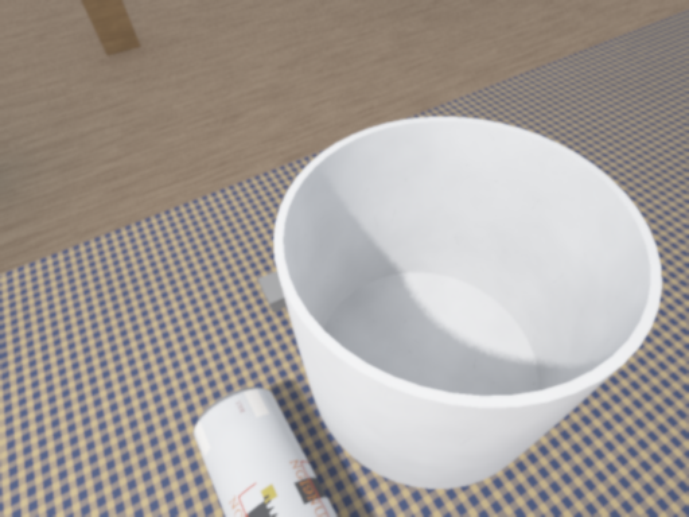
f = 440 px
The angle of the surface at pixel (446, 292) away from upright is 90 deg.
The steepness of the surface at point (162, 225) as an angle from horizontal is 0 deg.
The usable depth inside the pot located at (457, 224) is 15.0 centimetres.
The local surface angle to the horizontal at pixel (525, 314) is 89 deg.
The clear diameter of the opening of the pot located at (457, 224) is 16.7 centimetres.
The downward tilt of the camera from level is 52 deg.
